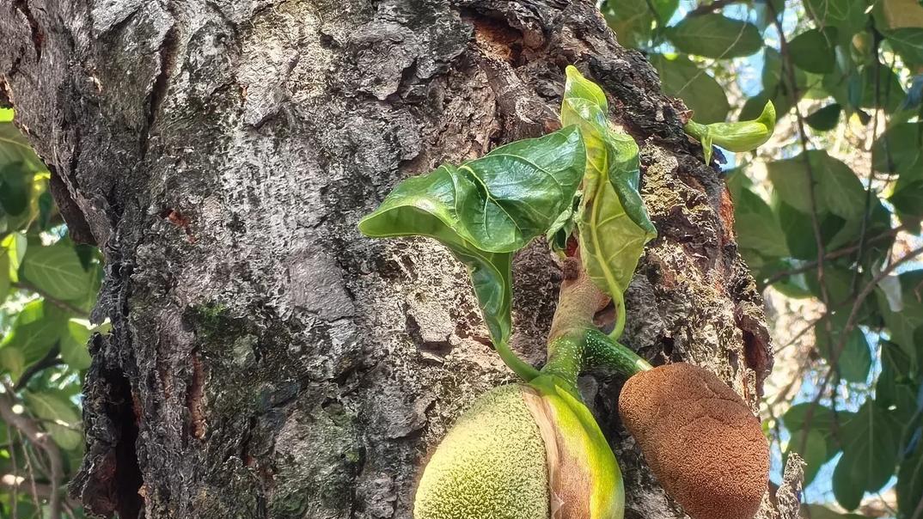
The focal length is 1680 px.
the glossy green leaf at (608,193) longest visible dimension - 9.3 centimetres.
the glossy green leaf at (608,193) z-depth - 57.7 centimetres.
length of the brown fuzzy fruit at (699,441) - 5.7 centimetres.
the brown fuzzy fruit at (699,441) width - 3.7 centimetres.
